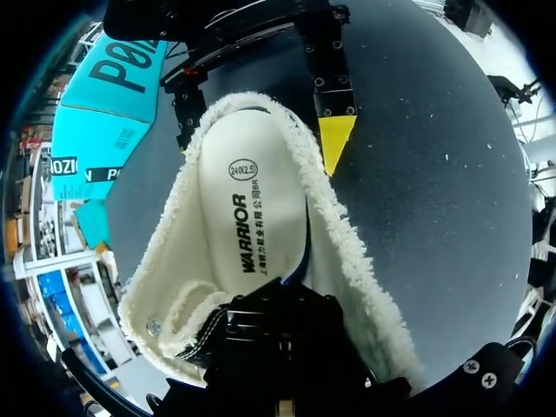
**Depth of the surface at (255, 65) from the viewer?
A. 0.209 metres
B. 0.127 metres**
B. 0.127 metres

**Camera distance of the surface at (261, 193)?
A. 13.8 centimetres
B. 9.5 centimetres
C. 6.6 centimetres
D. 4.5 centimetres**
B. 9.5 centimetres

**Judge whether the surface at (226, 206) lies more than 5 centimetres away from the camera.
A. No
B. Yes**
B. Yes

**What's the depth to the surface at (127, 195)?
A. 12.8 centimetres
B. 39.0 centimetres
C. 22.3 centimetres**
C. 22.3 centimetres

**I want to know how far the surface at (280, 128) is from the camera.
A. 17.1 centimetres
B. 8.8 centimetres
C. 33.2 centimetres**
B. 8.8 centimetres

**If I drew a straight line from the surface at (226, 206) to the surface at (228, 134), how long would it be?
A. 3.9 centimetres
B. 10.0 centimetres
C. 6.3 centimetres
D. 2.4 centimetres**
A. 3.9 centimetres

